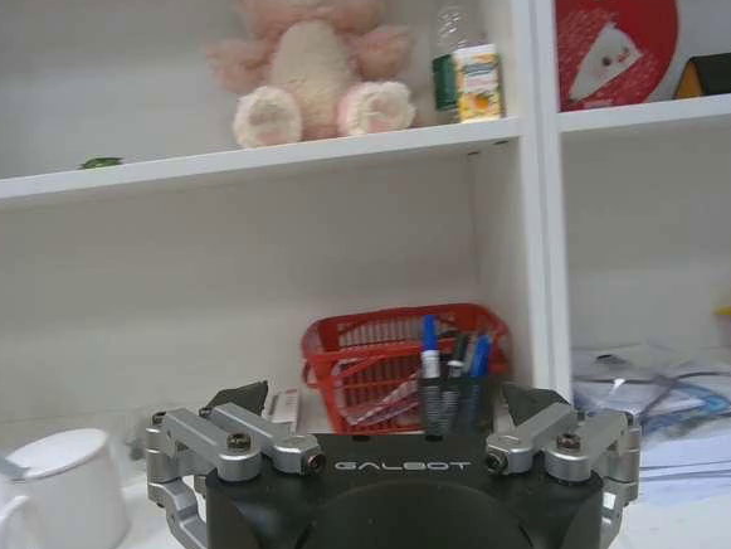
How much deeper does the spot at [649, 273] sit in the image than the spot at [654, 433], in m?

~0.243 m

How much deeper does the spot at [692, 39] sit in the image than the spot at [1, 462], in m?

~0.291 m

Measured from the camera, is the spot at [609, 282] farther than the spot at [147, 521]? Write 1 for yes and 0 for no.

1

